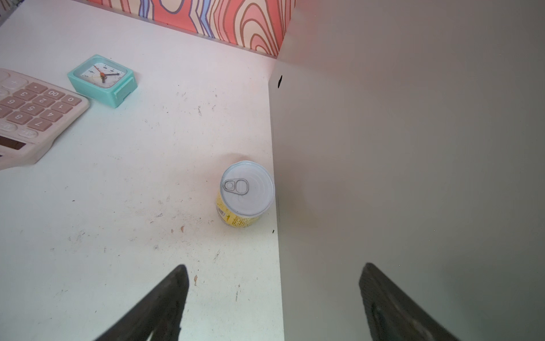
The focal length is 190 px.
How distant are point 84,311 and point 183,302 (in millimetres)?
207

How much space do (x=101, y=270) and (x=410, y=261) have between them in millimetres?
302

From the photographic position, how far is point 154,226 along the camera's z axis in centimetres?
25.8

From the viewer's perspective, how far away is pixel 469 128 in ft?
0.286

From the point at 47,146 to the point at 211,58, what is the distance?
31.3cm

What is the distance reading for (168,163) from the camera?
0.298 m

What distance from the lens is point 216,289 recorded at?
0.820 feet

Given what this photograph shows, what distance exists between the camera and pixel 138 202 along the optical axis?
0.865 ft

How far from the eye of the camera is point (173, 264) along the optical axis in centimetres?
24.7

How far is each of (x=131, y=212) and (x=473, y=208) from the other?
0.326m

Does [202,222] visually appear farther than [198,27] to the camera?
No

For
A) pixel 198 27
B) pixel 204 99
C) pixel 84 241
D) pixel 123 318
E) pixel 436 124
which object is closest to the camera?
pixel 123 318

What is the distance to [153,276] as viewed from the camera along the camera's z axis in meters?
0.236

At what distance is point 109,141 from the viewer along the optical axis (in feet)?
0.935

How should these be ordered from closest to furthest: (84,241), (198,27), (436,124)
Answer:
(436,124) → (84,241) → (198,27)

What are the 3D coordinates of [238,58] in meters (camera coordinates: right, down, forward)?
(-0.080, -0.251, 0.457)

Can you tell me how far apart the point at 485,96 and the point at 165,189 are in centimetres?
32.3

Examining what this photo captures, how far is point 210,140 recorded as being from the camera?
33.9 cm

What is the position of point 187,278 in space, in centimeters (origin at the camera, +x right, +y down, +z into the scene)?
(-4.3, 5.0, 9.7)

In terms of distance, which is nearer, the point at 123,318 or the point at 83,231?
the point at 123,318

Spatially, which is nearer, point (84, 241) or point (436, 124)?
point (436, 124)

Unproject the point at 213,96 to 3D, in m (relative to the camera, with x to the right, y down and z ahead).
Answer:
(-0.118, -0.138, 0.383)

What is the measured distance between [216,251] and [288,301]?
4.46 inches
